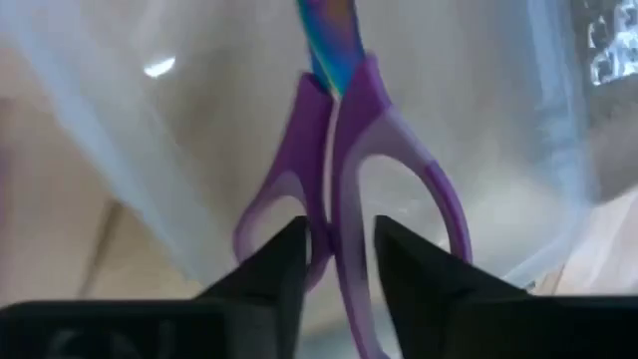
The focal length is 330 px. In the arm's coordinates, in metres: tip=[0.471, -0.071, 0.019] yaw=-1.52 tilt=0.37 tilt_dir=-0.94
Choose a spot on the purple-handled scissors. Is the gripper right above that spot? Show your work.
Purple-handled scissors: at (339, 189)
Spot straight below the gripper: (350, 235)
Offset right in the picture ≈ -0.005 m
Offset up in the picture ≈ 0.016 m
Picture right, in the arm's axes = (cos(yaw), sin(yaw)) = (cos(-1.52), sin(-1.52)) = (0.051, -0.999)
Picture up, in the arm's axes = (-sin(yaw), cos(yaw)) = (0.999, 0.051)
Move = offset right × picture right + offset up × picture up = -0.005 × (0.051, -0.999) + 0.016 × (0.999, 0.051) = (0.016, 0.006) m
Goal = tip + move = (0.471, -0.071) + (0.016, 0.006) = (0.487, -0.065) m
Distance to move = √(0.016² + 0.006²) = 0.017 m
Lined up (within 0.02 m)? 0.017 < 0.02, so yes
